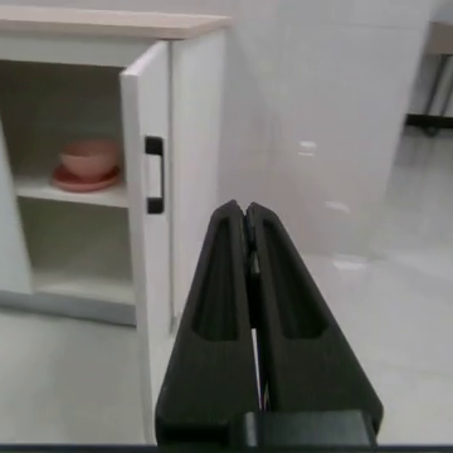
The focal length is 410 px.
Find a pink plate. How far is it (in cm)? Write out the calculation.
Position in the image: (68, 181)
Opposite edges: (52, 178), (118, 181)
Size in pixels = sqrt((118 - 52)^2 + (181 - 178)^2) = 66 px
Actual size ≈ 16.1 cm
Depth = focal length * actual size / size in pixels = 410 * 16.1 / 66 = 100.0 cm
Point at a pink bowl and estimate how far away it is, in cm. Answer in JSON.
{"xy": [89, 156], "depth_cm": 94.4}
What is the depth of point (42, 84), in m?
1.257
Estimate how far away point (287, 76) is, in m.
1.252
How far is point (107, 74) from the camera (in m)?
1.214
